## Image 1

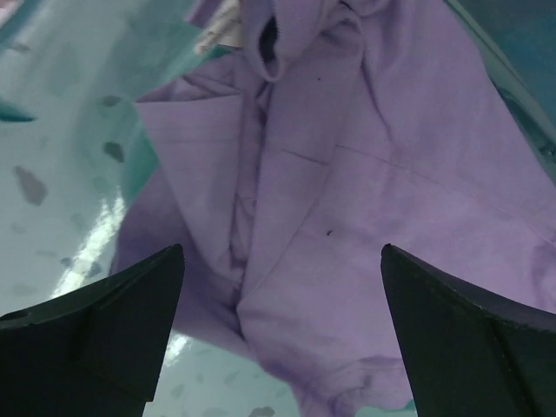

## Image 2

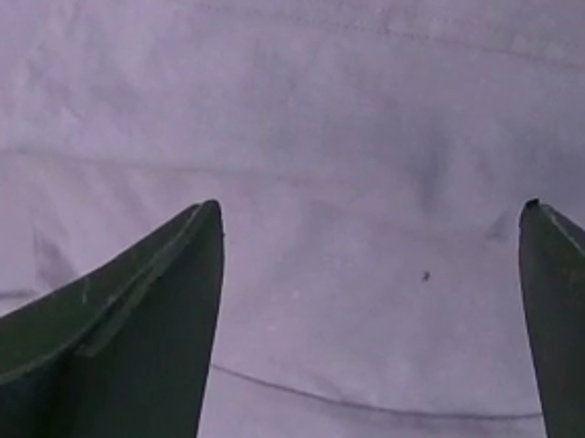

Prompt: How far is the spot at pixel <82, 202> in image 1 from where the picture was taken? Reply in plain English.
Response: Looks like 18.7 cm.

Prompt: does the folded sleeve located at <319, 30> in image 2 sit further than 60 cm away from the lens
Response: No

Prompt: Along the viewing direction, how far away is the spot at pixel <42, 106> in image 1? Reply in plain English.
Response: The camera is 16.8 cm from the spot at pixel <42, 106> in image 1.

